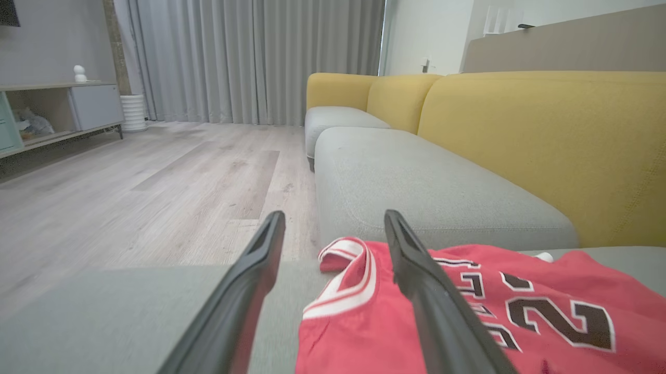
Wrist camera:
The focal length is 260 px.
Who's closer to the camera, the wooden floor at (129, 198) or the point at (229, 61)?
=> The wooden floor at (129, 198).
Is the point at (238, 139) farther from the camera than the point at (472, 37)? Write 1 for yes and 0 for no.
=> 1
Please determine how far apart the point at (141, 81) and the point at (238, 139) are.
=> Around 1.73 metres.
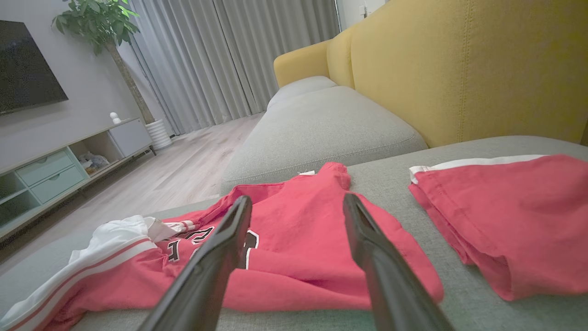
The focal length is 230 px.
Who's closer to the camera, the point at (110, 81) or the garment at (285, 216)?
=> The garment at (285, 216).
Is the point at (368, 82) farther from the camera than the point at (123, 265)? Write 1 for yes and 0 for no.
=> 1
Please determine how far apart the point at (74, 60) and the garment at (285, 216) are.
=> Around 3.47 metres.
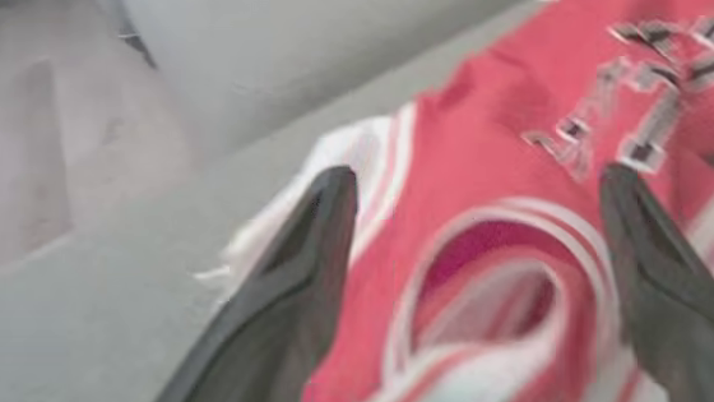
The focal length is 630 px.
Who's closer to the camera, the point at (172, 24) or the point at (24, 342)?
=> The point at (24, 342).
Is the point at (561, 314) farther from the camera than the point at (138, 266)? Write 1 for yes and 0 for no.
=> 0
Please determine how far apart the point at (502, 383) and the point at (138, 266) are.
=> Around 0.25 metres.
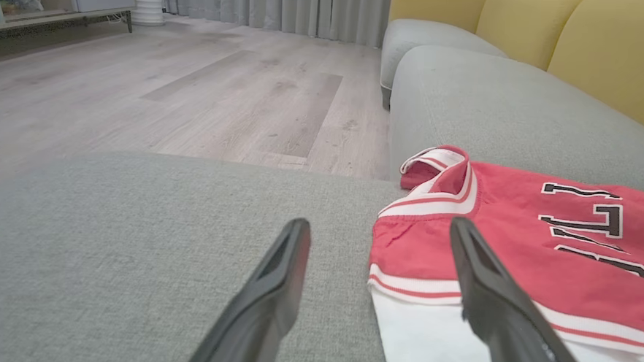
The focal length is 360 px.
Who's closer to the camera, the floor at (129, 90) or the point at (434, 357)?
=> The point at (434, 357).
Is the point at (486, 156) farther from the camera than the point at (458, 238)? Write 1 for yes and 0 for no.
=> 1
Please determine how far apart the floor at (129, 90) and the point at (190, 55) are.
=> Around 0.71 metres.
